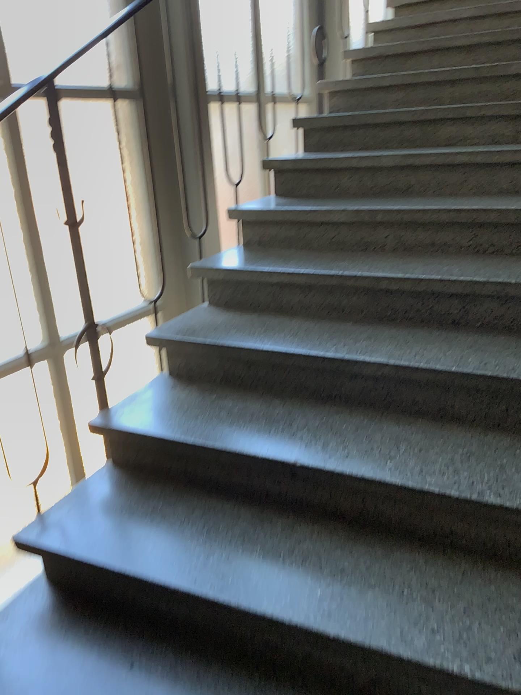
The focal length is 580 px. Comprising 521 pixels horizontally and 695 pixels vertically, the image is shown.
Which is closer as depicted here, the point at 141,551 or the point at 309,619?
the point at 309,619

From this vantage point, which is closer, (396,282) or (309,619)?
(309,619)

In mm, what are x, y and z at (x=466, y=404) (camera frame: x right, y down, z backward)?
(525, 164, -1461)

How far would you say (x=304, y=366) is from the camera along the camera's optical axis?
5.38 feet

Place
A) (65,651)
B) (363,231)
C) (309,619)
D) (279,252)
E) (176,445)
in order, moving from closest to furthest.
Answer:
(309,619) < (65,651) < (176,445) < (363,231) < (279,252)

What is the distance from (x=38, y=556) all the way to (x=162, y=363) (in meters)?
0.73

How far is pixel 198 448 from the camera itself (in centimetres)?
152

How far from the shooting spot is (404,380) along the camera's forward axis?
1530mm

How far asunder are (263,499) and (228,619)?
33cm

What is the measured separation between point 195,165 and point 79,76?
563mm

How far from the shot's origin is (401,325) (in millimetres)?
1784

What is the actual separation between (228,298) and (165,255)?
25.8 inches

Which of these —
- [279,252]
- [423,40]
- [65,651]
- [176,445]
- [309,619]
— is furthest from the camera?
[423,40]

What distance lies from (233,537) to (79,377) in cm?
99

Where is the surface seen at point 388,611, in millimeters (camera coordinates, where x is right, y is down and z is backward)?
(256, 540, -1149)

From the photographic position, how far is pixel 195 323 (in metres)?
1.97

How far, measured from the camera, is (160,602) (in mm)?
1277

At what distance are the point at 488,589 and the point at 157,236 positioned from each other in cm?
191

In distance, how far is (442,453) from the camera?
4.57 feet

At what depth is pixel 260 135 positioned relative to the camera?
2541 millimetres

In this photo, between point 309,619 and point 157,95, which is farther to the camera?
point 157,95

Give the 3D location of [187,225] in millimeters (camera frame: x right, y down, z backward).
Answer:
(-320, -507, -2557)

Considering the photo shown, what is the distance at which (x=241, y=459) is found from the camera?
4.79 ft
